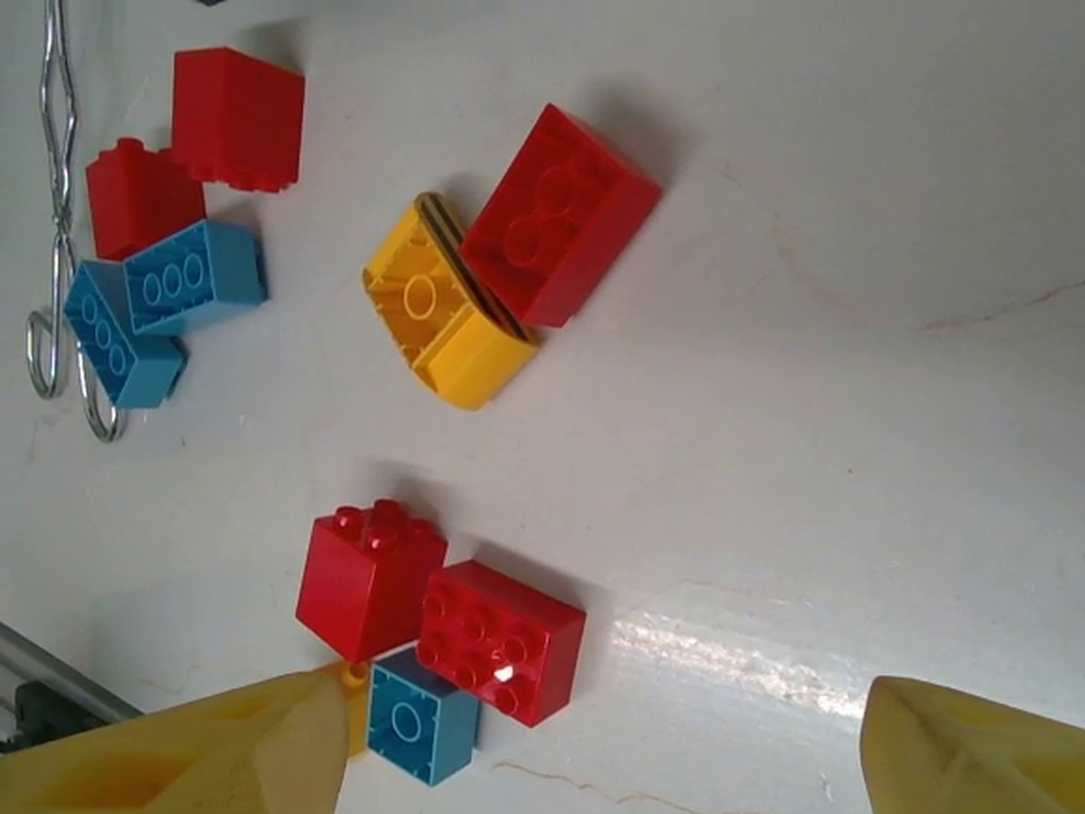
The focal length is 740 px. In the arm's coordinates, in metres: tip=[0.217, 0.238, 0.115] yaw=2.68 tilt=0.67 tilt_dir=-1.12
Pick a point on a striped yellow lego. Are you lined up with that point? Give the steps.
Striped yellow lego: at (459, 337)
Where the gripper would land if lowered vertically: (825, 559)
Offset right in the image: about -0.101 m
Offset up in the image: about 0.057 m
Image right, in the arm's axes = (cos(yaw), sin(yaw)) = (cos(2.68), sin(2.68)) = (-0.895, 0.445)
Image up, in the arm's axes = (-sin(yaw), cos(yaw)) = (-0.445, -0.895)
Move = offset right * image right + offset up * image up = -0.101 * (-0.895, 0.445) + 0.057 * (-0.445, -0.895) = (0.065, -0.096) m
Goal = tip + move = (0.217, 0.238) + (0.065, -0.096) = (0.282, 0.142) m
Length of the move = sqrt(0.065^2 + (-0.096)^2) = 0.116 m
Lined up (within 0.02 m)? 0.116 >= 0.02, so no
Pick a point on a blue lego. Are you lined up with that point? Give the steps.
Blue lego: at (421, 719)
Where the gripper would land if lowered vertically: (825, 559)
Offset right in the image: about -0.120 m
Offset up in the image: about -0.064 m
Image right, in the arm's axes = (cos(yaw), sin(yaw)) = (cos(2.68), sin(2.68)) = (-0.895, 0.445)
Image up, in the arm's axes = (-sin(yaw), cos(yaw)) = (-0.445, -0.895)
Move = offset right * image right + offset up * image up = -0.120 * (-0.895, 0.445) + (-0.064) * (-0.445, -0.895) = (0.136, 0.004) m
Goal = tip + move = (0.217, 0.238) + (0.136, 0.004) = (0.353, 0.242) m
Length of the move = sqrt(0.136^2 + 0.004^2) = 0.136 m
Lined up (within 0.02 m)? 0.136 >= 0.02, so no
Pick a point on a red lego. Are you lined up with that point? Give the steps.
Red lego: at (496, 637)
Where the gripper would land if lowered vertically: (825, 559)
Offset right in the image: about -0.090 m
Offset up in the image: about -0.032 m
Image right, in the arm's axes = (cos(yaw), sin(yaw)) = (cos(2.68), sin(2.68)) = (-0.895, 0.445)
Image up, in the arm's axes = (-sin(yaw), cos(yaw)) = (-0.445, -0.895)
Move = offset right * image right + offset up * image up = -0.090 * (-0.895, 0.445) + (-0.032) * (-0.445, -0.895) = (0.095, -0.011) m
Goal = tip + move = (0.217, 0.238) + (0.095, -0.011) = (0.312, 0.227) m
Length of the move = sqrt(0.095^2 + (-0.011)^2) = 0.096 m
Lined up (within 0.02 m)? 0.096 >= 0.02, so no
